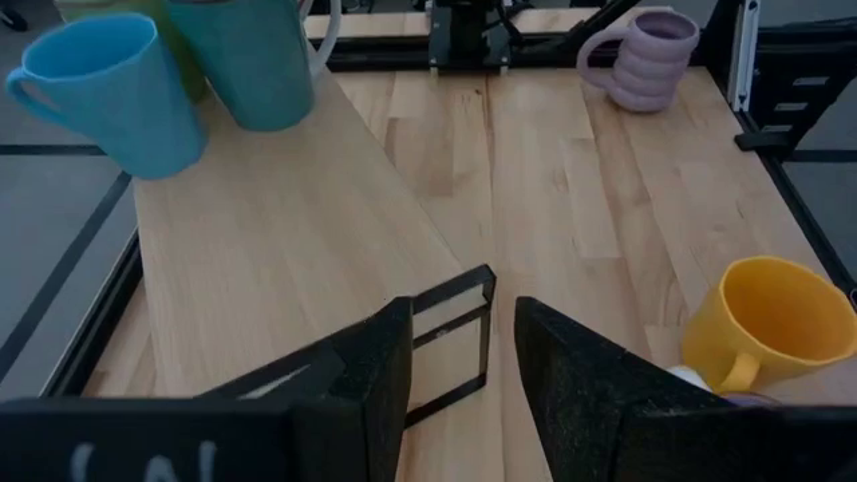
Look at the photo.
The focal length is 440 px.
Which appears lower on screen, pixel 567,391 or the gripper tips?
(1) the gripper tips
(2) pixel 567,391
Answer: (2) pixel 567,391
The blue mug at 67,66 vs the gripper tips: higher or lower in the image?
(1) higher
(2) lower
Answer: (1) higher
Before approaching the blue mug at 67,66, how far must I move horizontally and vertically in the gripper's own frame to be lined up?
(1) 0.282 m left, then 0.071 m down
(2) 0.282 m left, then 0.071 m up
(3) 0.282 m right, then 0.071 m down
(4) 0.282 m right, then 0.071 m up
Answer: (2) 0.282 m left, then 0.071 m up
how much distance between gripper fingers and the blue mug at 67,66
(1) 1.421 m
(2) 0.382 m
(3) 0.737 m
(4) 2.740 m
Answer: (2) 0.382 m
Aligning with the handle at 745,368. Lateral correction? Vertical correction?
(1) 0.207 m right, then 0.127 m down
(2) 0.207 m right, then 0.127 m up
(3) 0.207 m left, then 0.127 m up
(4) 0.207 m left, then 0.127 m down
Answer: (1) 0.207 m right, then 0.127 m down
